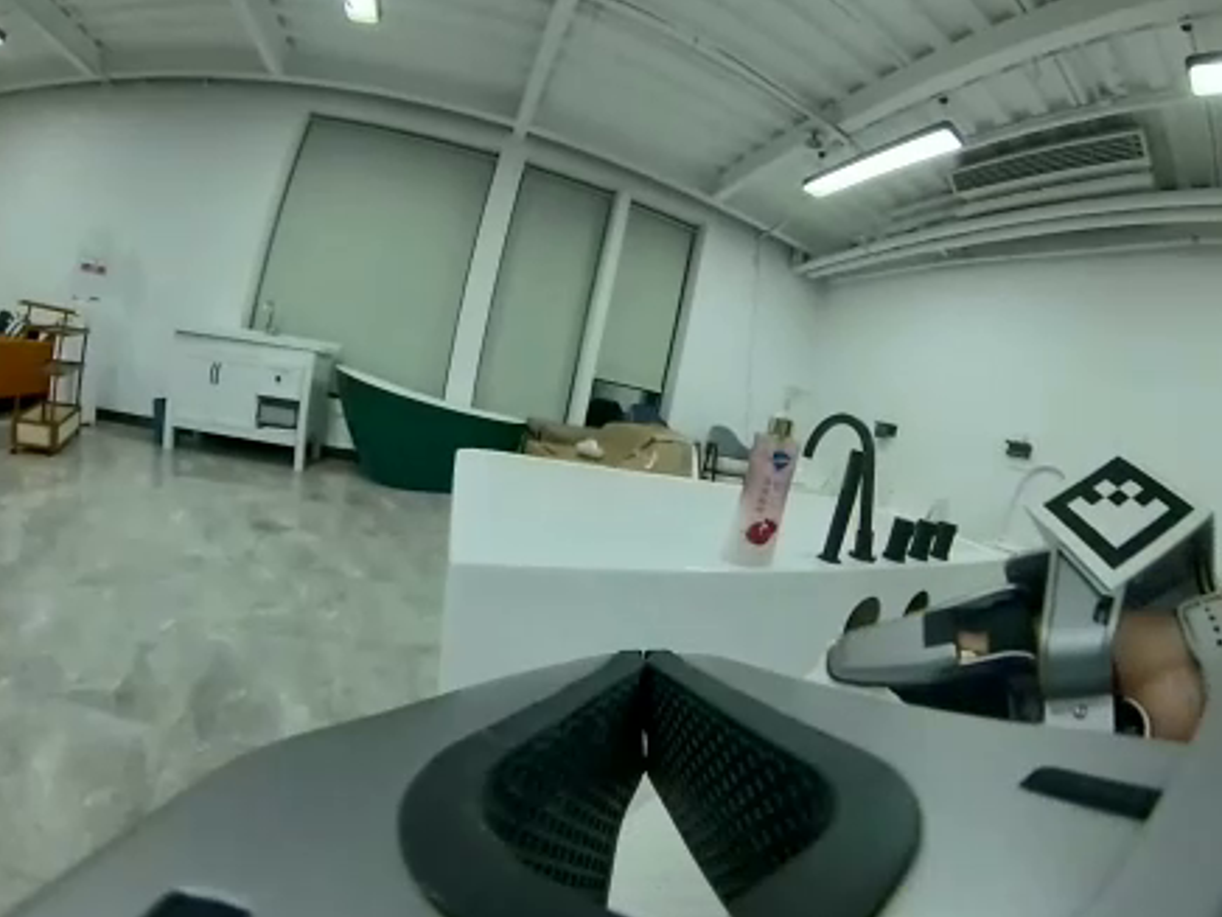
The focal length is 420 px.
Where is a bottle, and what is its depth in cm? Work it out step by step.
Pixel: (772, 455)
Opposite edges: (747, 565), (784, 416)
Span in pixels = sqrt((784 - 747)^2 + (565 - 416)^2) = 154 px
True span ≈ 21.3 cm
Distance = focal length * true span / span in pixels = 420 * 21.3 / 154 = 58.1 cm
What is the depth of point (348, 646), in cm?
95.8
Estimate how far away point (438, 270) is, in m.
2.96
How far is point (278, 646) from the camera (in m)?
0.85
